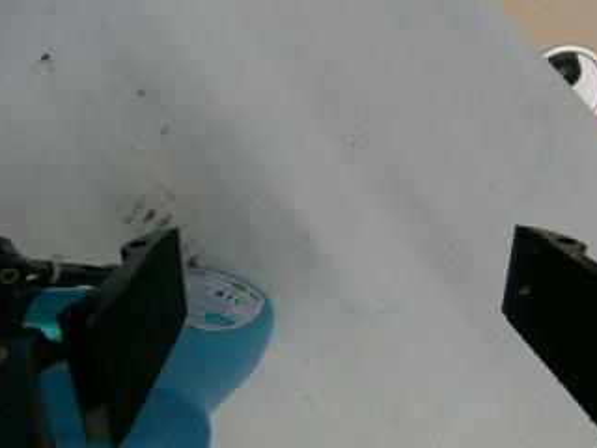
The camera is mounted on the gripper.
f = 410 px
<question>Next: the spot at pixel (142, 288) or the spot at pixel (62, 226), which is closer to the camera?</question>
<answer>The spot at pixel (142, 288)</answer>
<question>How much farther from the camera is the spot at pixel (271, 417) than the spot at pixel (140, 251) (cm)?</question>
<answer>~20.7 cm</answer>
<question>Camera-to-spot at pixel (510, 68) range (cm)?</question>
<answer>~25.6 cm</answer>
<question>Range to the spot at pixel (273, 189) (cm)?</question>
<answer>~27.9 cm</answer>
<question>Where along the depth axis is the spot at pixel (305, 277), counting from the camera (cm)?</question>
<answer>~28.2 cm</answer>
